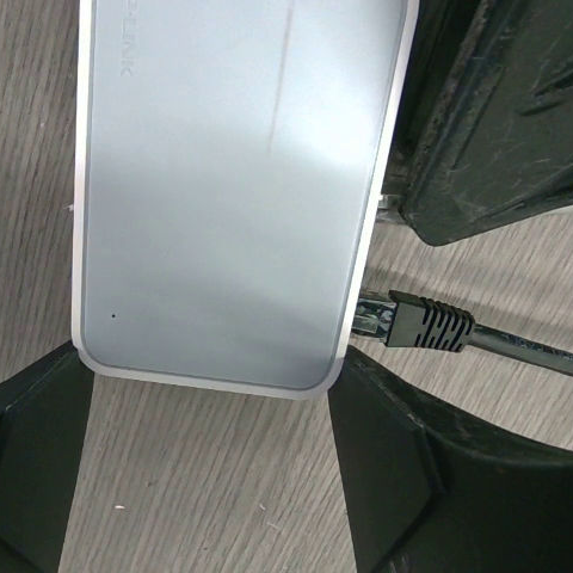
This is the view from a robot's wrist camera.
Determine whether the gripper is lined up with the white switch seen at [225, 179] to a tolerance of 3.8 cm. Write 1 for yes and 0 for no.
0
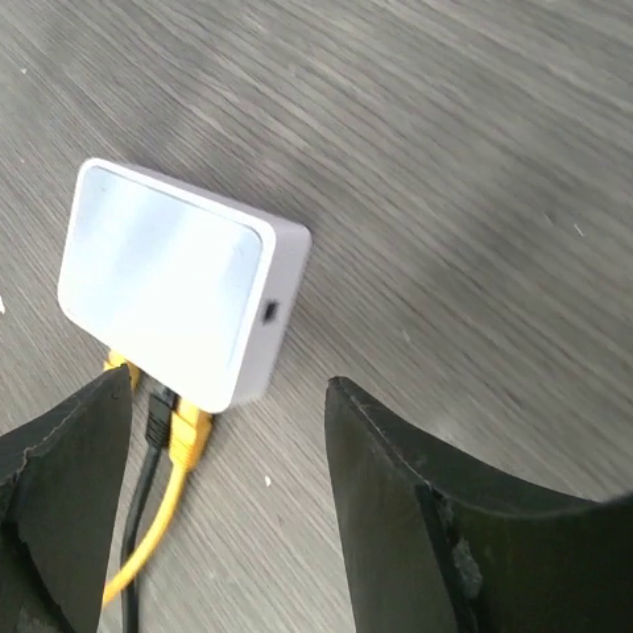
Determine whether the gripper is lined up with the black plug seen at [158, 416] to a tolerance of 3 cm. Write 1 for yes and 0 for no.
0
